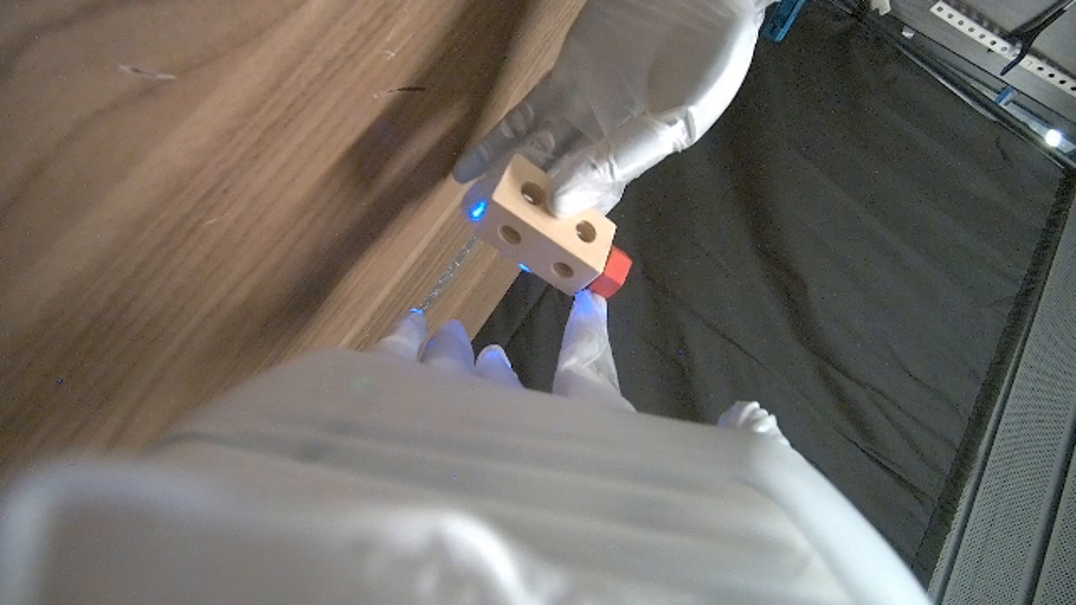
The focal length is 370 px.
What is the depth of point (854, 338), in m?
0.703
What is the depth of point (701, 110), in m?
0.187
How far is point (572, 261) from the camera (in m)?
0.187
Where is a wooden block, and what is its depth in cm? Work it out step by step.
Position in the image: (559, 246)
Opposite edges: (487, 187), (602, 270)
Size in the image = √((602 - 487)² + (270 - 187)²) = 142 px
Physical size ≈ 6.7 cm
Distance = focal length × physical size / size in the image = 370 × 6.7 / 142 = 17.5 cm
